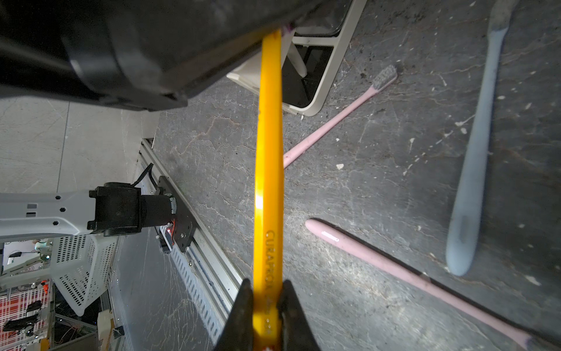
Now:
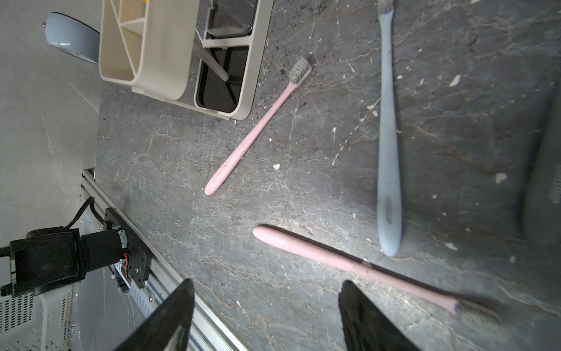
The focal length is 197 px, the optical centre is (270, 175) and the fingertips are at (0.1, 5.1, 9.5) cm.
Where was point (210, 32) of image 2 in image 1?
[295, 30]
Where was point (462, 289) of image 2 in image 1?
[537, 326]
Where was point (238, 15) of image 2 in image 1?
[330, 16]
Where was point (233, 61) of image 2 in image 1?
[309, 59]
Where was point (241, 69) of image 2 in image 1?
[315, 68]
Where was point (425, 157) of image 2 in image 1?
[518, 184]
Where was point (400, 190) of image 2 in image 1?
[481, 212]
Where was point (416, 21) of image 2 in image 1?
[534, 41]
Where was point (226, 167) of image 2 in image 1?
[286, 158]
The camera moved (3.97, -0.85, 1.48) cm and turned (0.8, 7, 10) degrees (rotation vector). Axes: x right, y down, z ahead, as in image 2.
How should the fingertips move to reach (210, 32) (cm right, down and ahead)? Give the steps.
Same point in image 1: (295, 30)
Lens distortion: small
With the camera's turn undone = (295, 30) rotated by (-0.8, -7, -10) degrees = (246, 34)
Disparity in x = 246 − 210 = 36 px
Pixels from centre = 246 − 270 = -24 px
Depth = (focal length × move right − pixels from centre × move ahead) / disparity = (197 × 3.97 − (-24) × 1.48) / 36 = (782.09 − (-35.52)) / 36 = 817.61 / 36 = 22.7 cm
Right of the camera ≈ -6.9 cm
Down from the camera ≈ -15.4 cm
Offset = (right, down, depth) − fingertips = (-6.9, -15.4, 22.7) − (0.1, 5.1, 9.5) = (-7.0, -20.5, 13.2) cm
Is that point where the fingertips would close? no
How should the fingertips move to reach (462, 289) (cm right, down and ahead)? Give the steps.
Same point in image 1: (537, 326)
Lens distortion: small, but non-square pixels can throw off triangulation
Estimated depth ≈ 12.8 cm
Right of the camera ≈ 12.6 cm
Down from the camera ≈ 6.9 cm
Offset = (right, down, depth) − fingertips = (12.6, 6.9, 12.8) − (0.1, 5.1, 9.5) = (12.5, 1.8, 3.3) cm
Is that point where the fingertips would close? no
